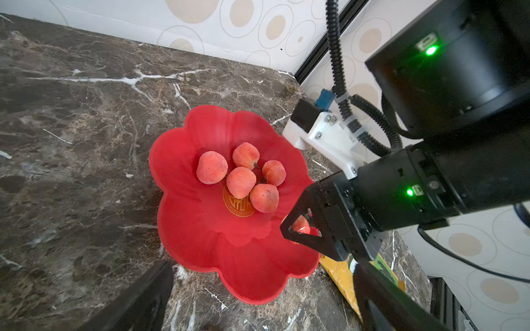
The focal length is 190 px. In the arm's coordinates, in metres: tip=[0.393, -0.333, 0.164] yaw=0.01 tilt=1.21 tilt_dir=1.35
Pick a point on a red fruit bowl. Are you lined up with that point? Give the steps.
Red fruit bowl: at (218, 236)
Where the gripper would land if lowered straight down: (187, 297)
Error right in the image ≈ 0.021 m
Error up in the image ≈ 0.062 m
Image right, in the arm's axes = (cos(yaw), sin(yaw)) = (cos(0.01), sin(0.01)) = (1.000, 0.010)
Image up, in the arm's axes = (-sin(yaw), cos(yaw)) = (-0.010, 1.000)
Move = error right · image right + error up · image up = 0.021 · (1.000, 0.010) + 0.062 · (-0.010, 1.000) = (0.020, 0.062) m
Target = tip + move = (0.393, -0.333) + (0.020, 0.062) = (0.413, -0.271) m
Length of the move = √(0.020² + 0.062²) = 0.065 m
Lined up (within 0.02 m)? 0.065 ≥ 0.02, so no
